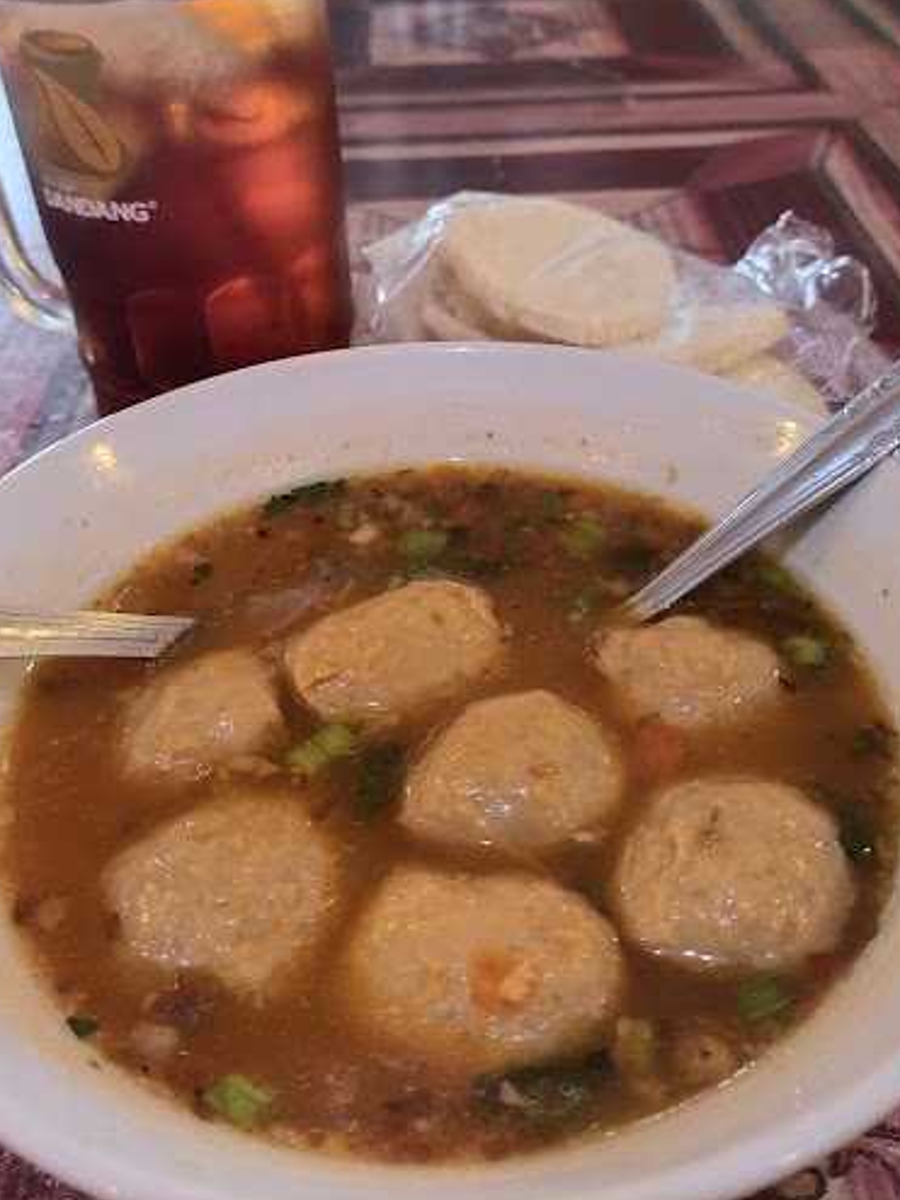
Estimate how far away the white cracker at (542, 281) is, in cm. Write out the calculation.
Endpoints: (436, 254), (677, 288)
Real span: about 6.2 cm
Apparent span = sqrt((677 - 436)^2 + (288 - 254)^2) = 243 px
Focal length: about 1480 px
Distance from the camera = focal length * real span / apparent span = 1480 * 6.2 / 243 = 37.8 cm
